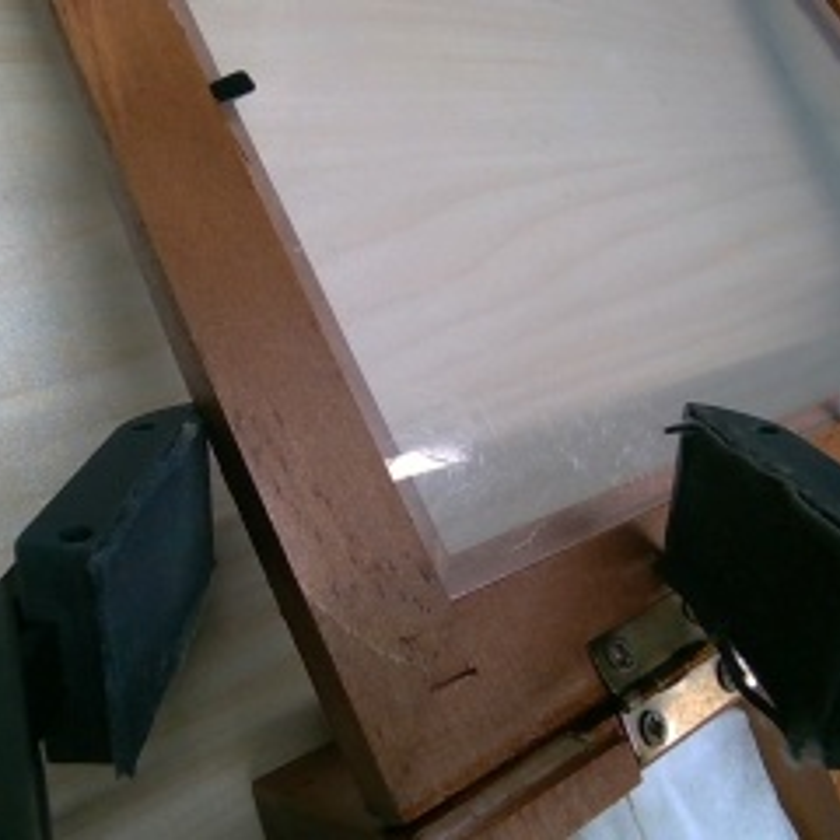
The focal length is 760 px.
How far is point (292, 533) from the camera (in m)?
0.086
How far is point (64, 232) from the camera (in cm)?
12.7
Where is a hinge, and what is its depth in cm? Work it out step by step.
Position in the image: (652, 656)
Edges: (628, 623), (691, 728)
Size in pixels = sqrt((691 - 628)**2 + (728 - 623)**2) = 122 px
Actual size ~ 1.5 cm
Depth = focal length * actual size / size in pixels = 760 * 1.5 / 122 = 9.3 cm
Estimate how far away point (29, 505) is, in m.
0.113
